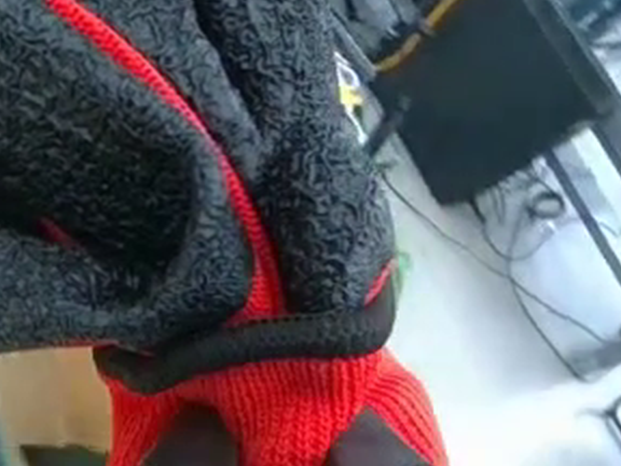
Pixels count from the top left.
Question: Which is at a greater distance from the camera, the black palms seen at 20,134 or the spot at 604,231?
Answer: The spot at 604,231.

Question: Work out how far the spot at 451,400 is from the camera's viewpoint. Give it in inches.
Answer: ~80 in.

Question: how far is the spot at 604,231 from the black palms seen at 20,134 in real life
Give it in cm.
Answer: ~316 cm.

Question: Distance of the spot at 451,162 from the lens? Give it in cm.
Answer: ~244 cm.

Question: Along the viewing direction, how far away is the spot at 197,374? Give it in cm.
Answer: ~9 cm.

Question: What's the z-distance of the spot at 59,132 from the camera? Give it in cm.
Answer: ~8 cm.

